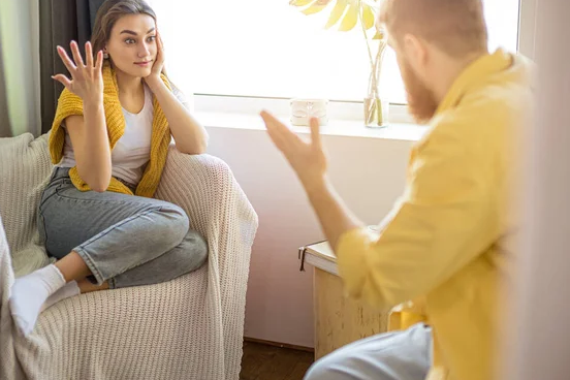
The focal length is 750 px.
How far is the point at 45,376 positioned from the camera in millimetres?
1572

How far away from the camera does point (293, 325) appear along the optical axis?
2.29 metres

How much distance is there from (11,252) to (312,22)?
1.20 meters

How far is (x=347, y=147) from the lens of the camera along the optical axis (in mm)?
2087

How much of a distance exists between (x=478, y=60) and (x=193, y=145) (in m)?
1.12

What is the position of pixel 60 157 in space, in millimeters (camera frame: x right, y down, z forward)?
(-586, -85, 1947)

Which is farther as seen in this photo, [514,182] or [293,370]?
[293,370]

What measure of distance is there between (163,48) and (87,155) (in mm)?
421

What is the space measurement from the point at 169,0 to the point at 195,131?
573mm

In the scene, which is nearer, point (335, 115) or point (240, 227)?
point (240, 227)

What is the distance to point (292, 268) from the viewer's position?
2.26 m

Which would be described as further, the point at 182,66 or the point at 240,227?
the point at 182,66

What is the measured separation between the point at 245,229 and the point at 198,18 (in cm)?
102

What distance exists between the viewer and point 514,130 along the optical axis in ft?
2.53

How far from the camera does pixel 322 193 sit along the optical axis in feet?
3.26

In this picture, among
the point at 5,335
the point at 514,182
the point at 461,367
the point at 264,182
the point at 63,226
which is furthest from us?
the point at 264,182

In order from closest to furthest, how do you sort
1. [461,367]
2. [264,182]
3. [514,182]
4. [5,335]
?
[514,182]
[461,367]
[5,335]
[264,182]

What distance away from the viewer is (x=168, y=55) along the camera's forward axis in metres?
2.32

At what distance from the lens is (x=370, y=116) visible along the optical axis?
219 cm

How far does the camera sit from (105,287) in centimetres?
170

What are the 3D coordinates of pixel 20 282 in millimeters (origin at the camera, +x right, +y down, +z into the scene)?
(-553, 193, 1561)

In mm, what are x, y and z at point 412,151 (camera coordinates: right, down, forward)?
(170, -52, 1003)

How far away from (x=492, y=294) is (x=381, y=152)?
1.13 meters
